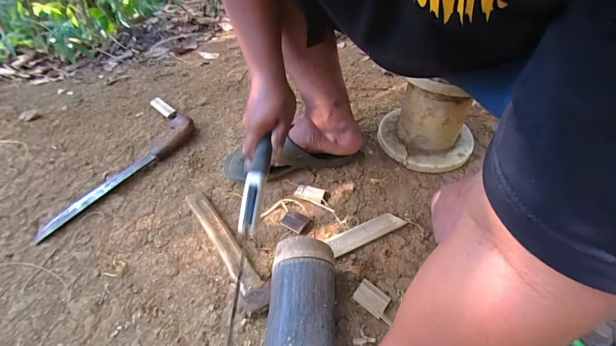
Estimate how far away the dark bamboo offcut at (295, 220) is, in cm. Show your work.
Edge pixels: (284, 215), (305, 227)
Real size ~ 4.5 cm
Size in the image = sqrt((305 - 284)**2 + (227 - 215)**2) = 24 px
Focal length ~ 310 px
Depth = focal length * real size / size in the image = 310 * 4.5 / 24 = 58.1 cm
